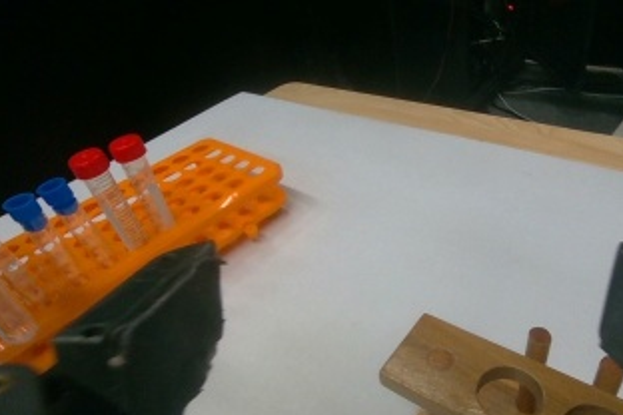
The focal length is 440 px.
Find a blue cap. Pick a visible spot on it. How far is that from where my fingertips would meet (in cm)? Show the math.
Where the fingertips would meet: pixel (400, 264), depth ~ 11.2 cm
Blue cap: pixel (22, 206), depth ~ 24.9 cm
Ahead = object depth - fingertip depth = 24.9 - 11.2 = 13.7 cm
Right of the fingertips ~ -20.8 cm
Down from the fingertips ~ -2.5 cm
Total distance = sqrt(ahead**2 + right**2 + down**2) = sqrt(13.7**2 + (-20.8)**2 + (-2.5)**2) = 25.0 cm
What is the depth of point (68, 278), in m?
0.298
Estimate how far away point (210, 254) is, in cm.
8.2
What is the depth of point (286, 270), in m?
0.347
